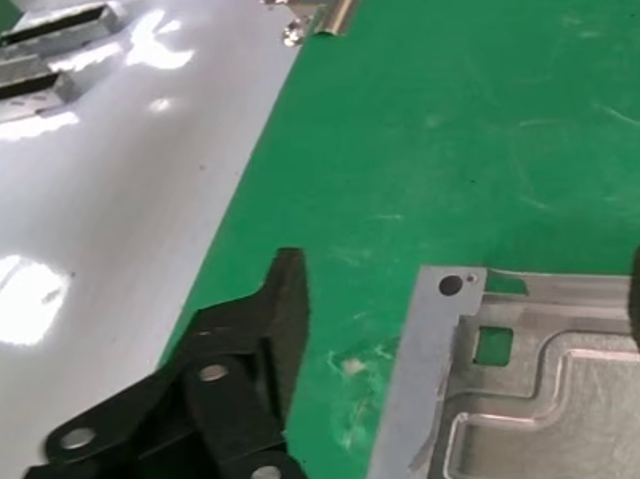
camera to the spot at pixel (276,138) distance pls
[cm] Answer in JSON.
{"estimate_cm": 34.6}

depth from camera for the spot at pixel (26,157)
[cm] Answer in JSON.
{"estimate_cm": 68.0}

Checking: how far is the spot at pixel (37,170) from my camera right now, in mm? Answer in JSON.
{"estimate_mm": 661}

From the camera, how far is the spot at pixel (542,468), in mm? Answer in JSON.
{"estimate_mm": 204}

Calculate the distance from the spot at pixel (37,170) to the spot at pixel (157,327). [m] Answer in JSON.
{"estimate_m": 0.241}

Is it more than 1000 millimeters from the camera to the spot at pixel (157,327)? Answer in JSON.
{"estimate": false}

